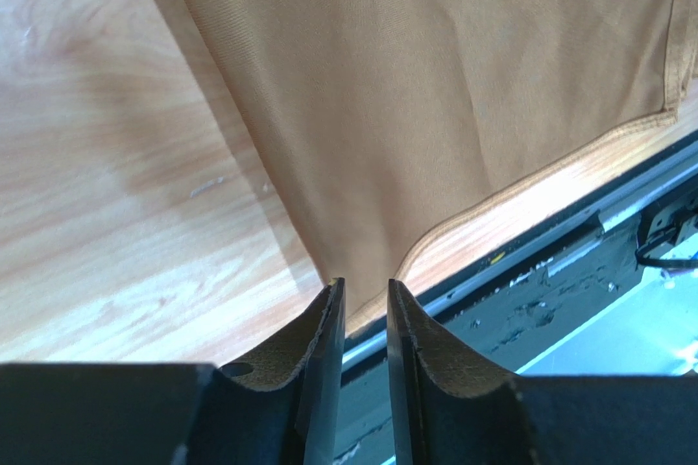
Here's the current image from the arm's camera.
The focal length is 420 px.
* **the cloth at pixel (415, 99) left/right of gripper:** Right
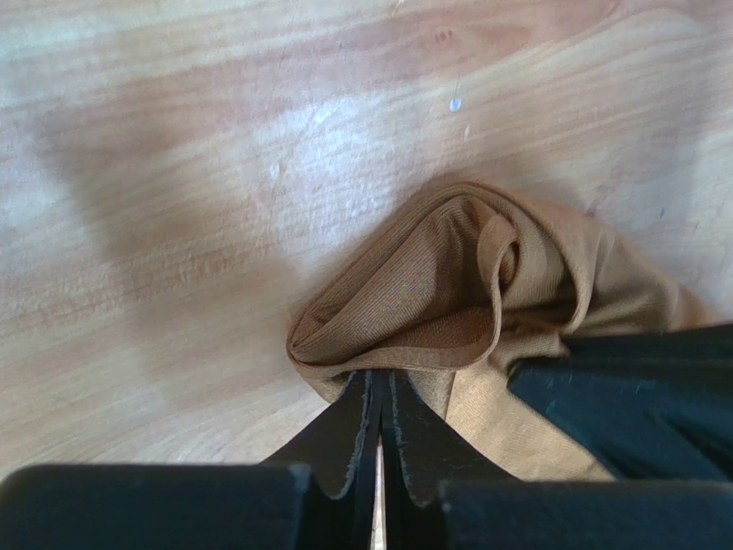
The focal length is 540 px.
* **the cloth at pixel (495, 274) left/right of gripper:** Right
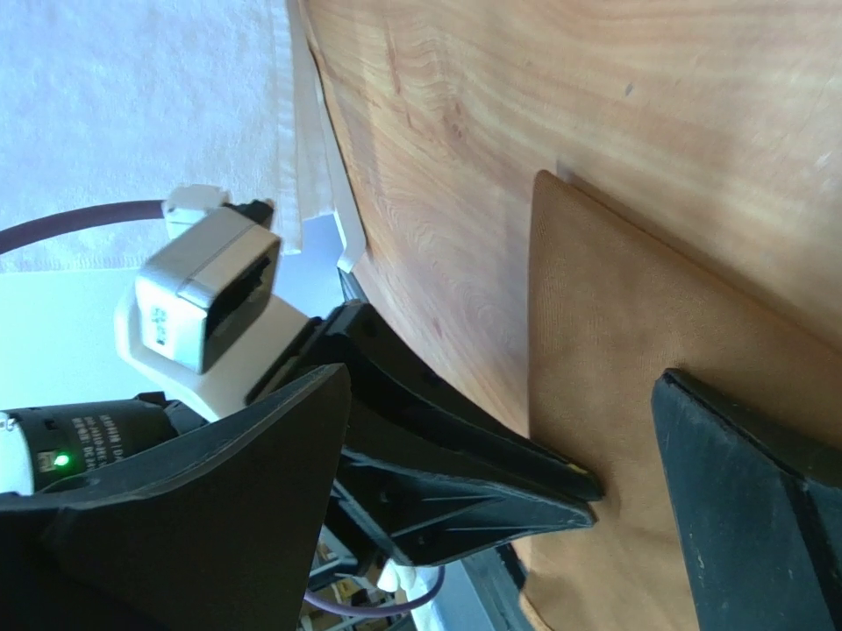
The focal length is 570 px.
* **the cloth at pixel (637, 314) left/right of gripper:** Right
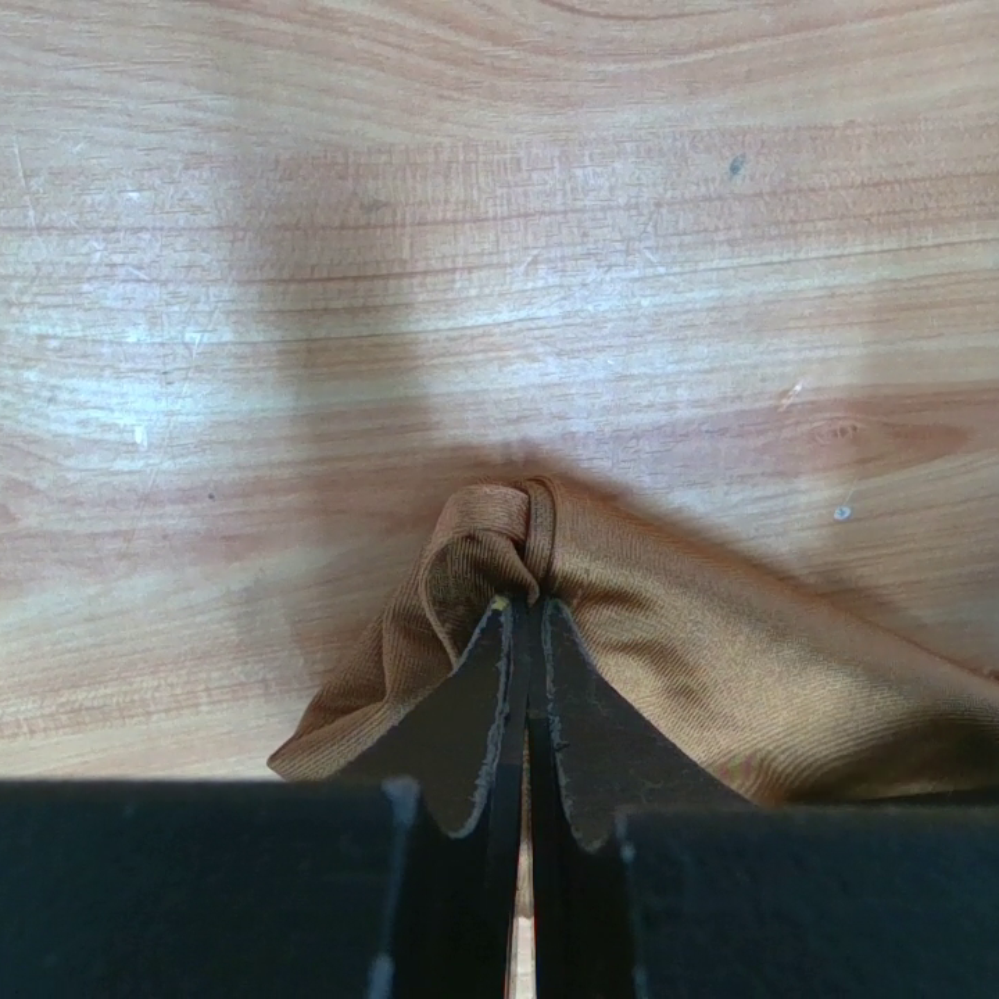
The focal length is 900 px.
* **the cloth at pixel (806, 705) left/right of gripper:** Right
